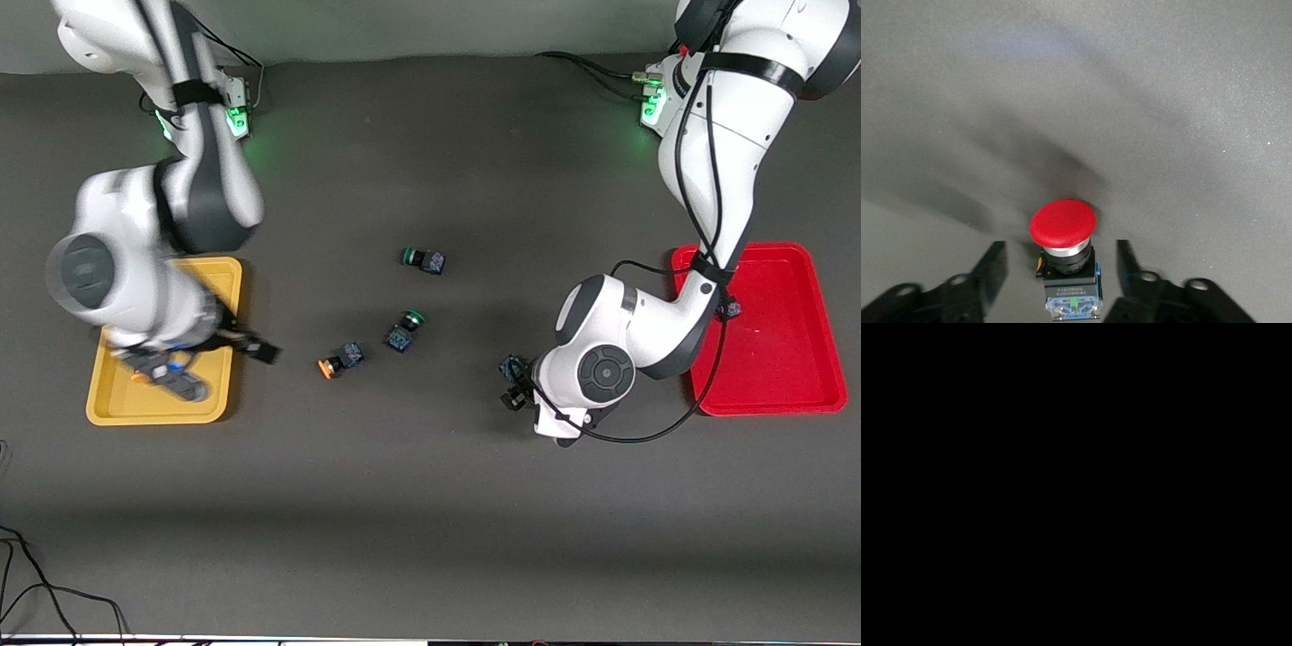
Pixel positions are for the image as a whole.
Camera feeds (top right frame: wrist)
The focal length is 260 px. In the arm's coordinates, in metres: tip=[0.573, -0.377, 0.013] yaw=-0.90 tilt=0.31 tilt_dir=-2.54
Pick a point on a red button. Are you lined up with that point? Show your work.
Red button: at (1063, 223)
Where the gripper would land: (1061, 263)
Offset right in the picture ≈ 0.003 m
Offset up in the picture ≈ 0.032 m
Picture right, in the arm's axes = (cos(yaw), sin(yaw)) = (cos(-0.90), sin(-0.90)) = (0.622, -0.783)
Picture up, in the arm's axes = (-sin(yaw), cos(yaw)) = (0.783, 0.622)
Move = offset right × picture right + offset up × picture up = 0.003 × (0.622, -0.783) + 0.032 × (0.783, 0.622) = (0.027, 0.018) m
Target = tip + move = (0.573, -0.377) + (0.027, 0.018) = (0.600, -0.359) m
Length of the move = √(0.027² + 0.018²) = 0.032 m
Lined up (within 0.02 m)? 0.032 ≥ 0.02, so no
